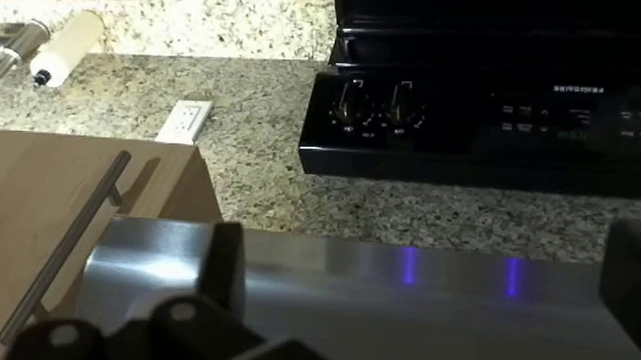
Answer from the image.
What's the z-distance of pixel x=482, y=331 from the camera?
0.311 metres
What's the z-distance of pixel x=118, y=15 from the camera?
1.325 metres
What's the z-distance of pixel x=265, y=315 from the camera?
0.331 metres
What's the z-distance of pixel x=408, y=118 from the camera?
0.960 metres
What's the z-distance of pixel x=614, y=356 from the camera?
0.305 metres
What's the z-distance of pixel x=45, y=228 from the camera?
0.590 metres
